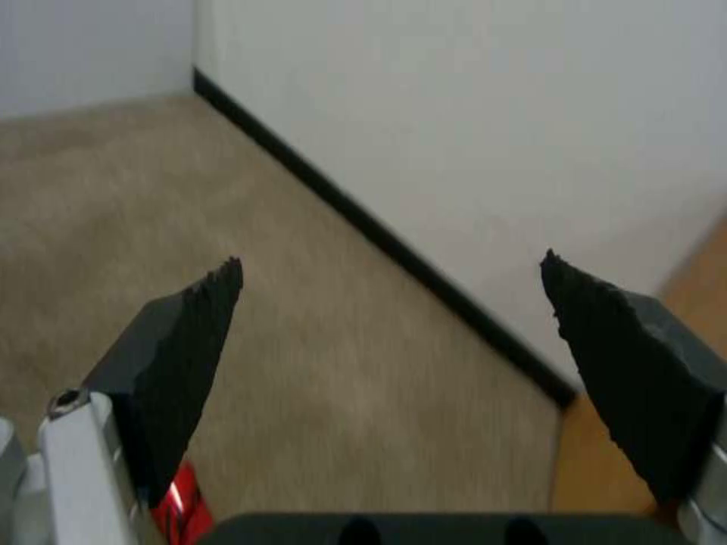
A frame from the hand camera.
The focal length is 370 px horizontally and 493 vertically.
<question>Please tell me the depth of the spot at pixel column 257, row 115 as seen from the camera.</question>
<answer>Looks like 38.6 inches.</answer>
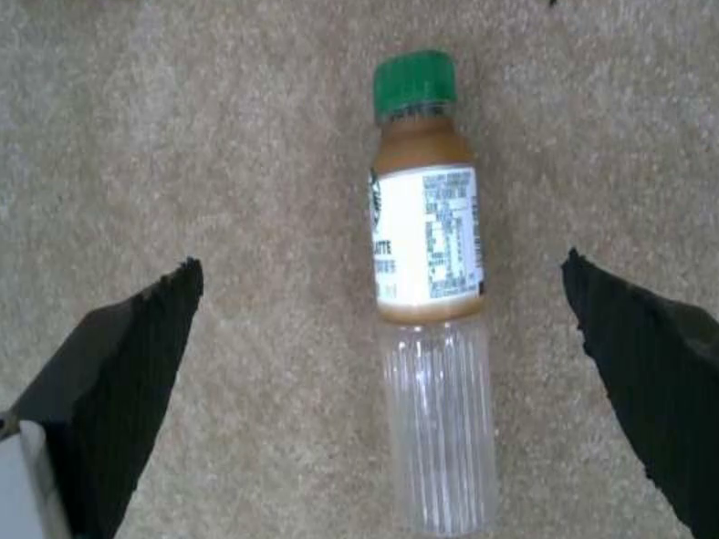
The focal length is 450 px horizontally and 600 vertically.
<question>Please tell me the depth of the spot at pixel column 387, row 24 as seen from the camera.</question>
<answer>Looks like 9.5 inches.</answer>
